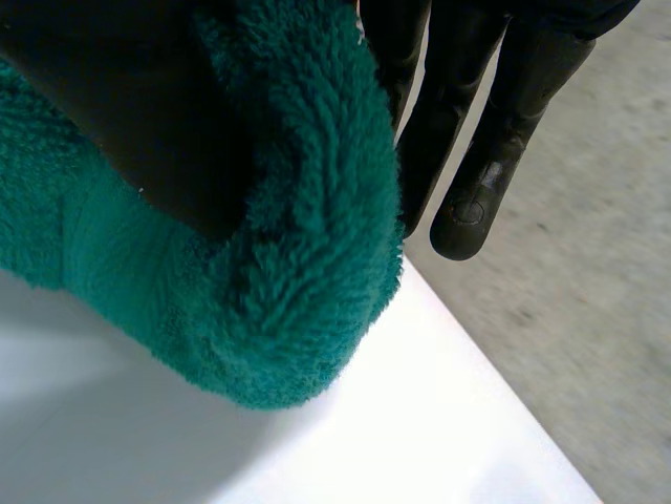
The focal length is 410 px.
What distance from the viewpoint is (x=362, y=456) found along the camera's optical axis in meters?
0.223

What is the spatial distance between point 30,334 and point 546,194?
562 mm

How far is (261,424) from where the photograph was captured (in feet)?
0.616

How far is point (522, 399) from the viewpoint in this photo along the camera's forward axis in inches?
21.26

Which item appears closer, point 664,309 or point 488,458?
point 488,458

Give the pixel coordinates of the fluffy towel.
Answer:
(294, 273)

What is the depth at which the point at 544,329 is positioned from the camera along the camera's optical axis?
20.95 inches

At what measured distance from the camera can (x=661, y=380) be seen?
47.1 cm

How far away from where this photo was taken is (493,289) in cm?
56.5

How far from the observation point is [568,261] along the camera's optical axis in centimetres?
52.2

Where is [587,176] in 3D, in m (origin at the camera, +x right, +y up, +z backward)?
(0.322, 0.090, -0.516)

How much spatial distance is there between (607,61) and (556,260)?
25.7 cm

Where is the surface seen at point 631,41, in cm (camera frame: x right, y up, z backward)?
(36.6, 25.3, -50.0)

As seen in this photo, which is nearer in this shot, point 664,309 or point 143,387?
point 143,387

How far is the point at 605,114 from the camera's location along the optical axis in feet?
1.671

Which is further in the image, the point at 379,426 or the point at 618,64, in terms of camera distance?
the point at 618,64

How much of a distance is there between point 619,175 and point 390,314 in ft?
1.136

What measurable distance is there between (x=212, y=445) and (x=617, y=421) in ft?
1.723
